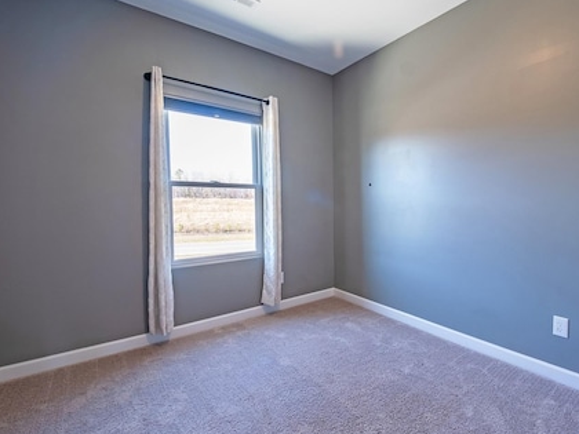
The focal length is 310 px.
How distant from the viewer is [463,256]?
222 cm

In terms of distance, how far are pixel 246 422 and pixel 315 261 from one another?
203 centimetres

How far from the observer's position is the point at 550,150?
1.68m

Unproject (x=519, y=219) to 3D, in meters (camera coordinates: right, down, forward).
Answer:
(1.59, 0.02, 1.86)

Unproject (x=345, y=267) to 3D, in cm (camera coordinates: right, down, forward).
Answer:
(69, 59, 349)

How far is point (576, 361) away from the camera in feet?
5.18

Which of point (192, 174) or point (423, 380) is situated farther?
point (192, 174)

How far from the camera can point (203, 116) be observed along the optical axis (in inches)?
115

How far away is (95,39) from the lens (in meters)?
2.51

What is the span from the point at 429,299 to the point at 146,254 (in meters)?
2.37

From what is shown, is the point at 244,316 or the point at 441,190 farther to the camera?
the point at 244,316

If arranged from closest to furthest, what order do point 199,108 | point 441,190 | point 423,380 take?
point 423,380, point 441,190, point 199,108

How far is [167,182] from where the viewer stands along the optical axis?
8.88 ft

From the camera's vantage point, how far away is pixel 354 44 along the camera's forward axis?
2.90 m

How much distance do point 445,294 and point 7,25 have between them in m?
3.58

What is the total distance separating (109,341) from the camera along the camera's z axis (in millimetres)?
2579

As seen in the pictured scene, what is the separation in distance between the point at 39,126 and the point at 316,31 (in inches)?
86.2

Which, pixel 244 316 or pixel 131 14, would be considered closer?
pixel 131 14

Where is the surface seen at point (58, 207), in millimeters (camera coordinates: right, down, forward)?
(-1534, -68, 2423)

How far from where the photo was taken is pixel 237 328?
9.55 ft

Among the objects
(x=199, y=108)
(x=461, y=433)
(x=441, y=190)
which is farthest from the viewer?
(x=199, y=108)

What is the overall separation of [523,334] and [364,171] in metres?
2.02

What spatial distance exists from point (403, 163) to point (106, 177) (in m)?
2.42
